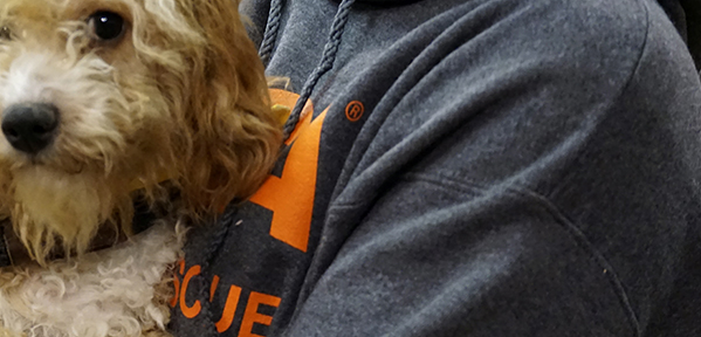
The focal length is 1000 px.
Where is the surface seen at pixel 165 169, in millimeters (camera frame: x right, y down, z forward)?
(-227, 1, 1224)

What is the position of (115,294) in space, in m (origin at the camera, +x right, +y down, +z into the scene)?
(-0.30, 0.16, 1.27)

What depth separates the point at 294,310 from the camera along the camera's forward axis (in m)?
1.12

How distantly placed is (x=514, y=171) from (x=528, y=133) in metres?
0.04

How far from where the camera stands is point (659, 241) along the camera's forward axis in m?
1.02

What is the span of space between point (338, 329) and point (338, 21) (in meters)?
0.44

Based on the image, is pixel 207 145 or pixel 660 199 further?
pixel 207 145

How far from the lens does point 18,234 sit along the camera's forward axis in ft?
4.19

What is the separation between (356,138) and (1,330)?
1.78ft

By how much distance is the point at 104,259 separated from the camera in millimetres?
1294

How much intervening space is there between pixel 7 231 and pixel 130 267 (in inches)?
6.9

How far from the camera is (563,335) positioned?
38.4 inches

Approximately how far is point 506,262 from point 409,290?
10 centimetres

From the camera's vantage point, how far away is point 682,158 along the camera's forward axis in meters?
1.03

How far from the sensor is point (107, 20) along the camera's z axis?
1211mm

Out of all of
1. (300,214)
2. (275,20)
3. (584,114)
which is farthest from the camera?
(275,20)

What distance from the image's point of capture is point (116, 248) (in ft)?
4.25

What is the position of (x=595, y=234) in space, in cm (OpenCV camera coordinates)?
(24, 6, 98)

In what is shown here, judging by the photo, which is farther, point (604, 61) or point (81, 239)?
point (81, 239)

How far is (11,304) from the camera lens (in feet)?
4.23

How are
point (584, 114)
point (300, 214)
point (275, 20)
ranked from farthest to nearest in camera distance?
point (275, 20), point (300, 214), point (584, 114)

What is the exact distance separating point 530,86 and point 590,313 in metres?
0.23

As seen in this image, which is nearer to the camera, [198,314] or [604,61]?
[604,61]
